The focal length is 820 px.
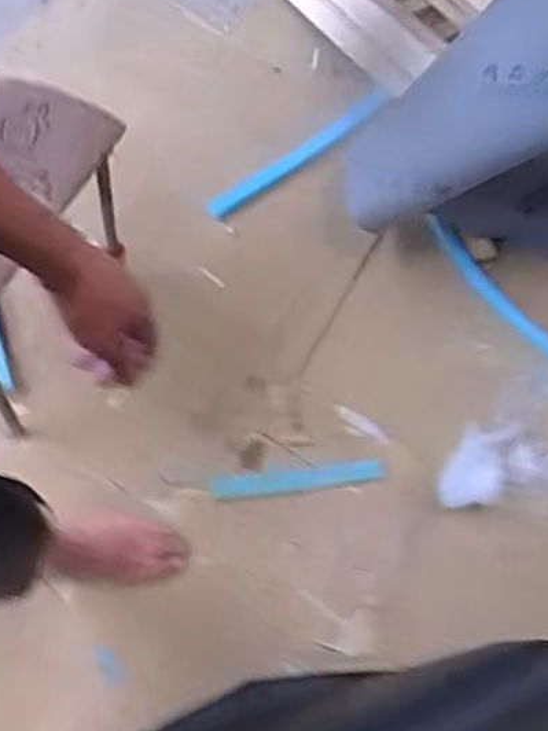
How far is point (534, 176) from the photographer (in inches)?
55.00

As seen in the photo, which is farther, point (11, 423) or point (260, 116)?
point (260, 116)

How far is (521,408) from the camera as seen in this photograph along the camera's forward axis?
4.646ft

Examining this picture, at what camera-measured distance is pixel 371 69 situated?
5.429 feet

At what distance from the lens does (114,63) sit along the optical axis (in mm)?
1655

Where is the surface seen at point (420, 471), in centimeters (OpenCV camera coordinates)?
(22.5, 16.4, 135.1)

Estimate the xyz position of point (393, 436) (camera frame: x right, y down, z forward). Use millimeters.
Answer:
(185, 111, 1370)

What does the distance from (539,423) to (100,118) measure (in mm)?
856

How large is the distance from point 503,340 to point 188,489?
1.954 ft

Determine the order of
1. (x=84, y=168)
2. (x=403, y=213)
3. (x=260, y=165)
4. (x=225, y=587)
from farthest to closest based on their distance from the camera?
1. (x=260, y=165)
2. (x=403, y=213)
3. (x=225, y=587)
4. (x=84, y=168)

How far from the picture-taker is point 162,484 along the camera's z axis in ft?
4.261

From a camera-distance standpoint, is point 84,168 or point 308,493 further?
point 308,493

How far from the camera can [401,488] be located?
1.337 metres

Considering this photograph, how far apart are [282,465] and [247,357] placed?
197mm

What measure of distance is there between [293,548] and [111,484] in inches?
11.67

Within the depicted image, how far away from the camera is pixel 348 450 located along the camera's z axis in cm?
135.1

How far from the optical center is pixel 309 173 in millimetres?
1556

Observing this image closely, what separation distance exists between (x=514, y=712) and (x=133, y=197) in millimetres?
1104

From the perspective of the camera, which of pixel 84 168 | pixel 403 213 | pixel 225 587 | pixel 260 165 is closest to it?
pixel 84 168

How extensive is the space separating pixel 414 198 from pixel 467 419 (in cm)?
37.1

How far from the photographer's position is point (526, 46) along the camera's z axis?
1.186 meters

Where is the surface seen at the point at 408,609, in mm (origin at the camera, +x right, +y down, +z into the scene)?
(189, 353, 1265)
